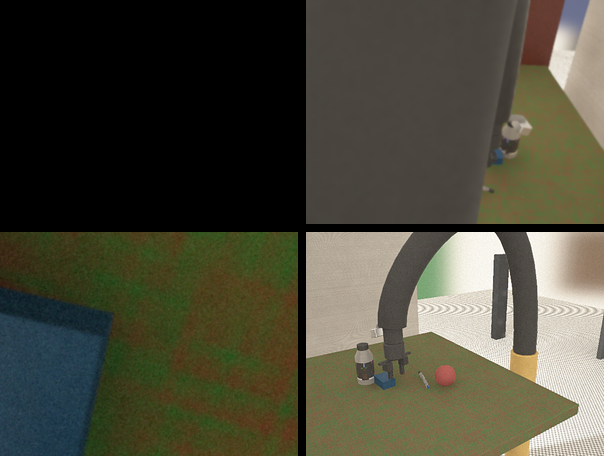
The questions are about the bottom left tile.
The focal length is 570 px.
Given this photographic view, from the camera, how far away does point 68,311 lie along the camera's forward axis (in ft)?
0.371

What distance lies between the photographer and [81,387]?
4.02 inches

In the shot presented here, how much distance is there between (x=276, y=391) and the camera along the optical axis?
0.125m

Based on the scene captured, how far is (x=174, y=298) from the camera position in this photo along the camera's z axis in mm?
121

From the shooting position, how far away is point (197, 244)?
0.118m

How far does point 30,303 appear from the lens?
0.112m

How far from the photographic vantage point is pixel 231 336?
0.401 feet

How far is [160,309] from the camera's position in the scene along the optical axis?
0.121 metres

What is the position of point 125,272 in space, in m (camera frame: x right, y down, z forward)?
(-0.005, -0.015, 0.120)

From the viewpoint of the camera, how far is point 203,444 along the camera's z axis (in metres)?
0.128
